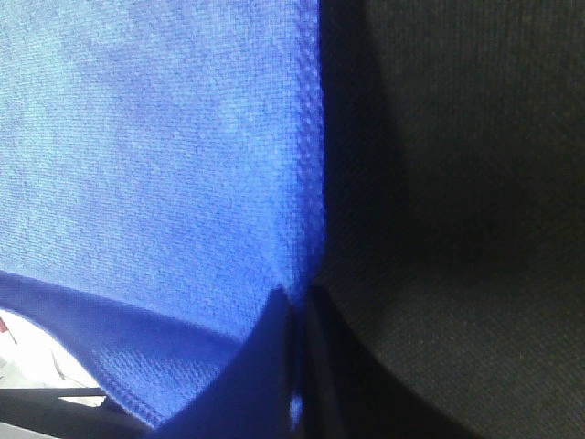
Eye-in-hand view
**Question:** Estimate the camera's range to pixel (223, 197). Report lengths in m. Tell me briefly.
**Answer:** 0.134 m, roughly.

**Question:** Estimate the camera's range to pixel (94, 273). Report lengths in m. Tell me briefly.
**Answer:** 0.170 m, roughly.

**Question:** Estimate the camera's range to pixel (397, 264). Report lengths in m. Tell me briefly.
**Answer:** 0.131 m, roughly.

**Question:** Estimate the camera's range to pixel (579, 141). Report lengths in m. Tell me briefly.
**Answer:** 0.096 m, roughly.

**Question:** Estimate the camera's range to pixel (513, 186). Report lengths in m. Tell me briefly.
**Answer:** 0.107 m, roughly.

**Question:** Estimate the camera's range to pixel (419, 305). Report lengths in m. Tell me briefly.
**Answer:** 0.132 m, roughly.

